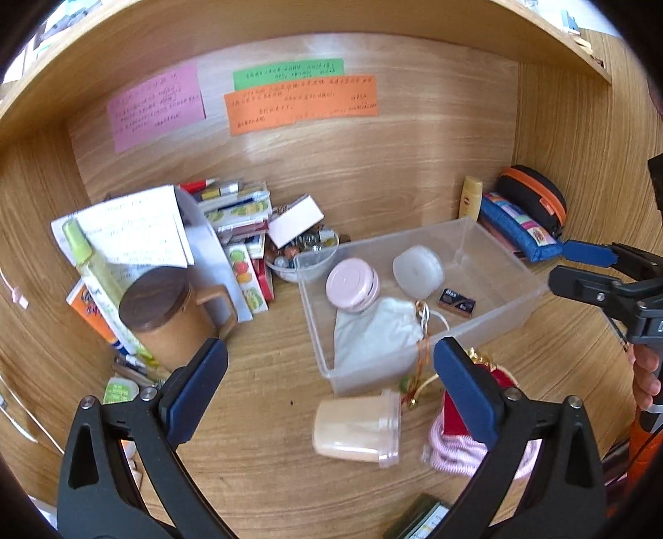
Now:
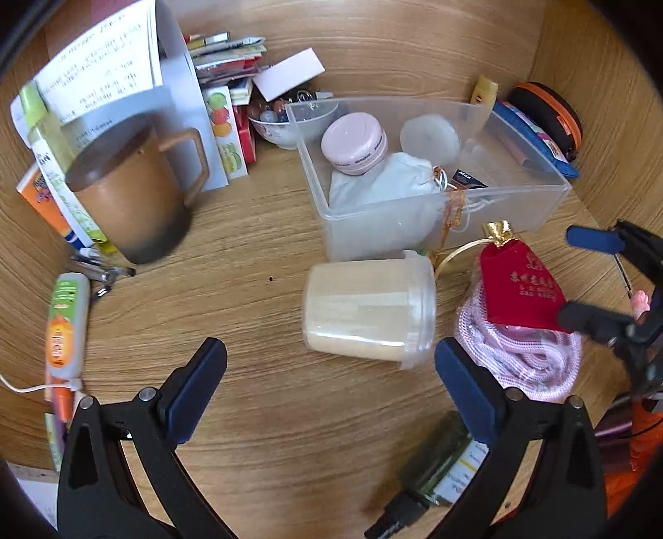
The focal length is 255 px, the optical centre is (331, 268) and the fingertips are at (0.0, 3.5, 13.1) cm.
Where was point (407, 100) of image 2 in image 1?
[397, 235]
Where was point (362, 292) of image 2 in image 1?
[352, 420]
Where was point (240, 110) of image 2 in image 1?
[257, 261]
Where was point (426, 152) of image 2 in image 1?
[414, 285]
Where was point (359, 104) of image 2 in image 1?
[355, 247]
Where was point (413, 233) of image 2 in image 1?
[396, 369]
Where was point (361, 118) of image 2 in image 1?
[355, 266]
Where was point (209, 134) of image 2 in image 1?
[233, 284]
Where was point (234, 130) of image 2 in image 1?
[254, 278]
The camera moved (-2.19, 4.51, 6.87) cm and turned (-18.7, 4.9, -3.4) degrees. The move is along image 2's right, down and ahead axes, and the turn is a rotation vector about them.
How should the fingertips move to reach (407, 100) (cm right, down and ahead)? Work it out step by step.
Same point in image 1: (397, 235)
Lens distortion: too large to triangulate
Depth ≈ 22.5 cm
Right of the camera ≈ 8.3 cm
Down from the camera ≈ -18.2 cm
Offset = (right, down, depth) - fingertips = (8.3, -18.2, 22.5) - (0.0, 3.5, 13.1) = (8.3, -21.7, 9.4) cm
Between the fingers? no
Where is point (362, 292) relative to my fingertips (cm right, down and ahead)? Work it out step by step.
Same point in image 1: (352, 420)
Lens distortion: noticeable, but triangulation still works here
Without the rotation = (352, 420) rotated by (18.7, -4.9, 3.4) degrees = (323, 323)
Disparity in x = 323 - 362 = -39 px
Pixels from centre = 323 - 331 = -8 px
Depth = (focal length * move right - pixels from centre * move ahead) / disparity = (255 * (-2.19) - (-8) * 6.87) / (-39) = (-558.45 - (-54.96)) / (-39) = -503.49 / (-39) = 12.9 cm
Right of the camera = (x - centre x) * depth / focal length = (362 - 331) * 12.9 / 255 = 1.6 cm
Down from the camera = (y - centre y) * depth / focal length = (292 - 268) * 12.9 / 255 = 1.2 cm
Offset = (right, down, depth) - fingertips = (1.6, 1.2, 12.9) - (0.0, 3.5, 13.1) = (1.6, -2.3, -0.2) cm
Between the fingers? no
